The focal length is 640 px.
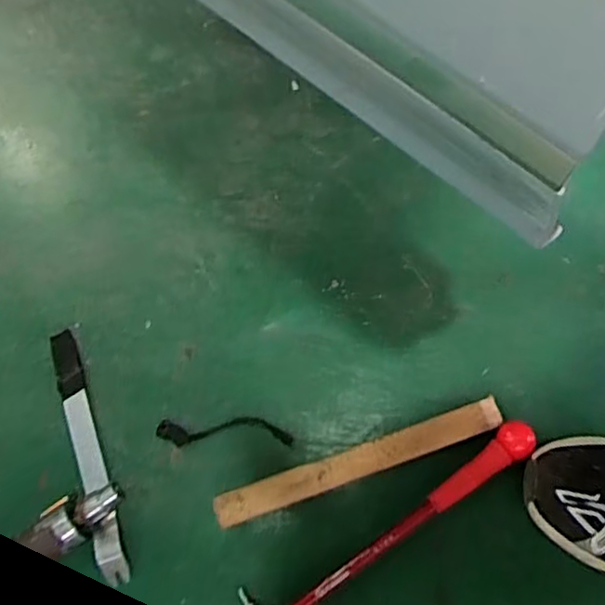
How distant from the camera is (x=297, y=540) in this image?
24.70 inches

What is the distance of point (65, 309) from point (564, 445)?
505mm

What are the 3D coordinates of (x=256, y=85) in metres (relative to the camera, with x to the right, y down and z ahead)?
(-0.053, -0.248, 0.735)

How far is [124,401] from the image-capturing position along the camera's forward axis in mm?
628

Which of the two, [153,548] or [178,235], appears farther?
[178,235]

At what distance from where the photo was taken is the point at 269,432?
627 millimetres

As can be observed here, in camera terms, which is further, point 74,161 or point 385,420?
point 74,161

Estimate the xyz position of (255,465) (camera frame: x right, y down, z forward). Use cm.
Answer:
(-4.5, 15.3, 60.9)

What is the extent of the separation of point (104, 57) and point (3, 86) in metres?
0.117

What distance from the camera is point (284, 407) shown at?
637 mm

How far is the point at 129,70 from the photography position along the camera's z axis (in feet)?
2.407

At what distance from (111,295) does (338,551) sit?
1.106 ft

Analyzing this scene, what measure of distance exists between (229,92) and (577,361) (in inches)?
18.70

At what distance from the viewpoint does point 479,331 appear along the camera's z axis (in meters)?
0.660

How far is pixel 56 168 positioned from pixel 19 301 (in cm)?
15.1

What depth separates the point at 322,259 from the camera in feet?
2.216

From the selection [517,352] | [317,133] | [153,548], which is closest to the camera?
[153,548]

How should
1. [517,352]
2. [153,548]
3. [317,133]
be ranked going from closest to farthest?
[153,548] → [517,352] → [317,133]

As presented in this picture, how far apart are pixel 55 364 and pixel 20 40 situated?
39.1cm

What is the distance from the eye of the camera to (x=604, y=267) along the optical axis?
67.5 cm

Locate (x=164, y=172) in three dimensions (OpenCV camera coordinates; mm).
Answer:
(-150, -141, 699)

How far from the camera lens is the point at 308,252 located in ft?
2.217
